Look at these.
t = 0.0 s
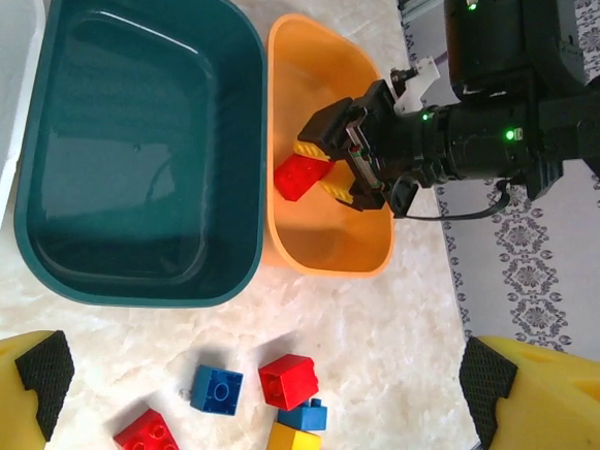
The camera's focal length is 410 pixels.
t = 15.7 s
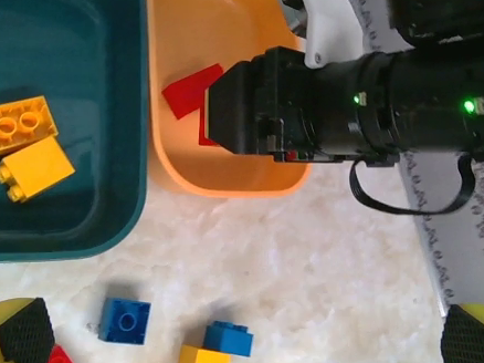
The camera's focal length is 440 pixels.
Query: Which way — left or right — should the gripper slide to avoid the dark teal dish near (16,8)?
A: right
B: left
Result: A
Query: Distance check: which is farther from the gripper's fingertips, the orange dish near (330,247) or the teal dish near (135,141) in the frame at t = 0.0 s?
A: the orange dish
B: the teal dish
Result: A
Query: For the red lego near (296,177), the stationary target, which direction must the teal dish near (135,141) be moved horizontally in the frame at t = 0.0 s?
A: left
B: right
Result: B
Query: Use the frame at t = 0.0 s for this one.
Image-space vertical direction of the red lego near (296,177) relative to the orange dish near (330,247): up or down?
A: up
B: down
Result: A
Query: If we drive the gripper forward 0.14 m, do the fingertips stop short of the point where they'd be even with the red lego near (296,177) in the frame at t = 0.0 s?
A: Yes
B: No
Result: A
